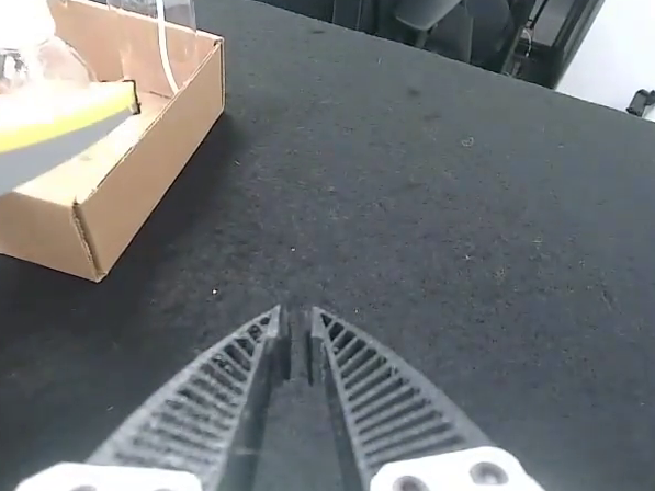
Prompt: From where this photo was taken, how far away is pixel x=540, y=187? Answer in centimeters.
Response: 30.0 cm

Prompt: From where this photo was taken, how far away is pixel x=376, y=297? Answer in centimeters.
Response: 23.7 cm

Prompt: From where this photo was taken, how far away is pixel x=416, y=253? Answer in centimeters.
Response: 25.7 cm

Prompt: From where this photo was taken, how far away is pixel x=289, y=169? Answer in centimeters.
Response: 28.6 cm

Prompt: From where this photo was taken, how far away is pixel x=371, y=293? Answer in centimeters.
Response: 23.9 cm

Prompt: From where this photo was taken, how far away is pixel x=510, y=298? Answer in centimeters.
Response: 24.6 cm

